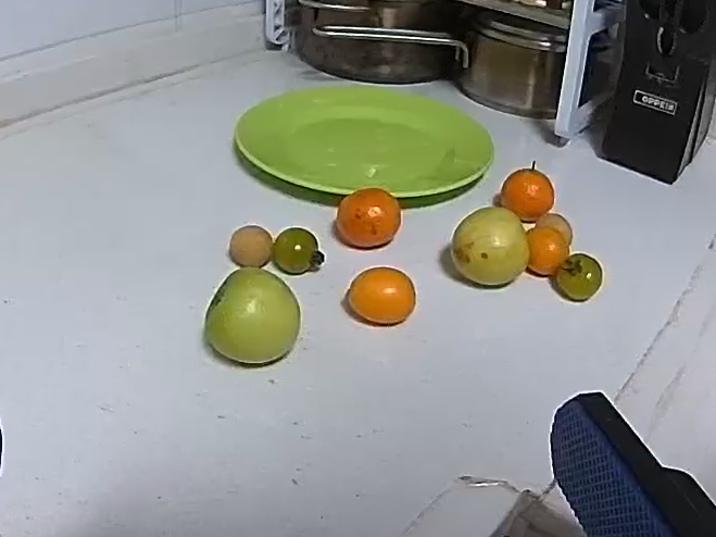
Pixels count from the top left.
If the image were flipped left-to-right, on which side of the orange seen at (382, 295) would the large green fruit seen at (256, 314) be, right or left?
right
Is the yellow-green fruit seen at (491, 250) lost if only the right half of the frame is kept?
no
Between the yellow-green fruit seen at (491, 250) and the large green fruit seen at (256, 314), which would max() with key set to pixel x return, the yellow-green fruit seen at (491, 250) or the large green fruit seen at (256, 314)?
the yellow-green fruit
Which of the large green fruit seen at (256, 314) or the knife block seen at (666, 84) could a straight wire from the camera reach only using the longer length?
the knife block
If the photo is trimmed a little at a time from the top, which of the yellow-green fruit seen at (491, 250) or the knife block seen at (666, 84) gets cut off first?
the knife block
